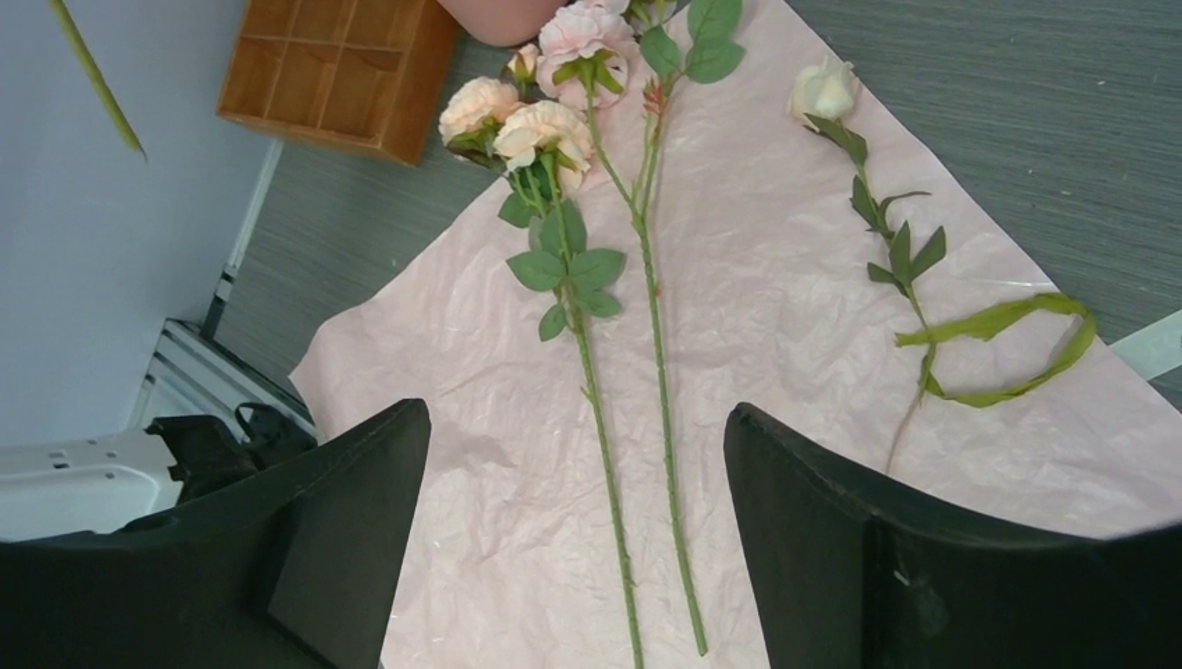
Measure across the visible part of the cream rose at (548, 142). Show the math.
Actual span ≈ 6.9 cm
Edges: (505, 125), (590, 159)
Span in pixels = sqrt((590 - 505)^2 + (159 - 125)^2) = 92 px
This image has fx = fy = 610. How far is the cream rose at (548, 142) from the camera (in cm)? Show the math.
Depth = focal length * actual span / span in pixels = 610 * 6.9 / 92 = 45.8 cm
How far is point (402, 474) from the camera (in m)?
0.13
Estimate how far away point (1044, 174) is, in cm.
34.3
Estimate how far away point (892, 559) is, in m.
0.07
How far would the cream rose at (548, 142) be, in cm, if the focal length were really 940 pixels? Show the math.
Depth = focal length * actual span / span in pixels = 940 * 6.9 / 92 = 70.5 cm
